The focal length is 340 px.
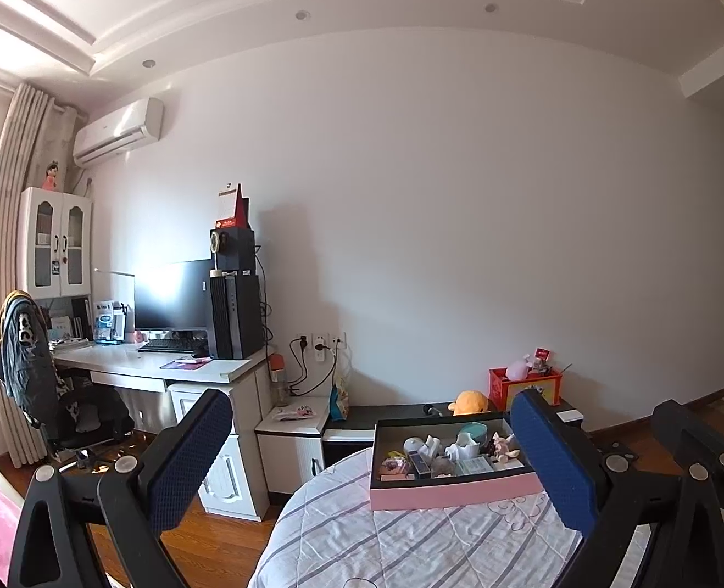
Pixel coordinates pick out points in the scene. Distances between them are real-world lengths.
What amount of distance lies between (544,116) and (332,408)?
6.551ft

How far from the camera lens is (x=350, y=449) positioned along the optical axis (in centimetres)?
133.6

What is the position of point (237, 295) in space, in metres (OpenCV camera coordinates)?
(-0.538, 0.005, 1.389)

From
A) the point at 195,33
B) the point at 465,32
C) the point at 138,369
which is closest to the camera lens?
the point at 138,369

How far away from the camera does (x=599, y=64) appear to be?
4.943 ft

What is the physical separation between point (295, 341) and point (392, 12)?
198.7cm

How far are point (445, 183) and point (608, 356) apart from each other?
1392 millimetres

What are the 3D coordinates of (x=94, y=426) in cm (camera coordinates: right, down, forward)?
(-137.1, 67.4, 122.5)

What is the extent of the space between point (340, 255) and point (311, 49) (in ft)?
4.388

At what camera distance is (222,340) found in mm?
1391

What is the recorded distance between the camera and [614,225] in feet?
5.128

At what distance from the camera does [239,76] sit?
172.7cm

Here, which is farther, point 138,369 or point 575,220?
point 575,220

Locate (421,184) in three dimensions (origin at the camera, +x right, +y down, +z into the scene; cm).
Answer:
(30.1, -56.4, 165.7)

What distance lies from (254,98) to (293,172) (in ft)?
1.949

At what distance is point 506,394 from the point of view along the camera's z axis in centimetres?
142.8

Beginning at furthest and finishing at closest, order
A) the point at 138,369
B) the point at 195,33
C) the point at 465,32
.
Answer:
1. the point at 465,32
2. the point at 195,33
3. the point at 138,369

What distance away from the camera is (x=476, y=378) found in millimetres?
1647

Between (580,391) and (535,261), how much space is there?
821 millimetres

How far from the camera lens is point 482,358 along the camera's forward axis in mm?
1643

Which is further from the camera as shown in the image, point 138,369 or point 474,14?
point 474,14

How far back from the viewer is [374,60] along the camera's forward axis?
65.26 inches
